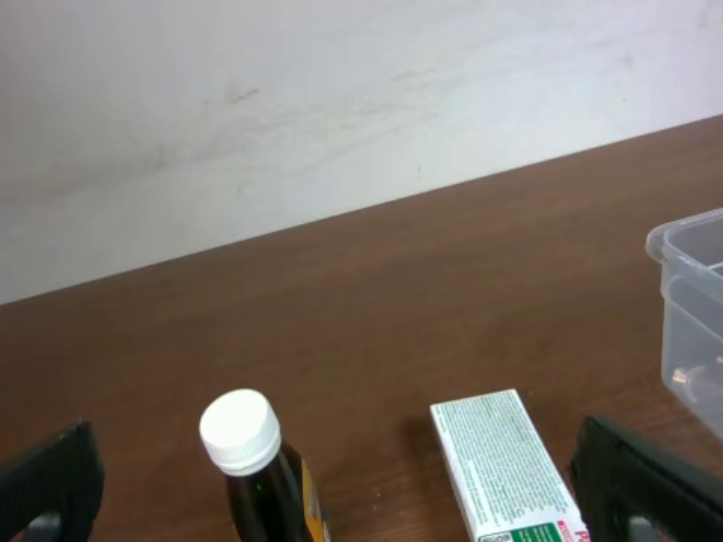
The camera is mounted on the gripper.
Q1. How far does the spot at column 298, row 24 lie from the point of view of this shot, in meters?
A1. 0.537

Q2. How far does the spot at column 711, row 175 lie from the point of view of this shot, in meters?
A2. 0.520

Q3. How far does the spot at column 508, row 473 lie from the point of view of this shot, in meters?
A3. 0.246

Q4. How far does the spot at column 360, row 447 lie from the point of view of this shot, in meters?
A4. 0.313

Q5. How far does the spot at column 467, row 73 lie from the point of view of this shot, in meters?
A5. 0.585

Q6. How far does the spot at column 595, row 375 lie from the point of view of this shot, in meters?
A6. 0.323

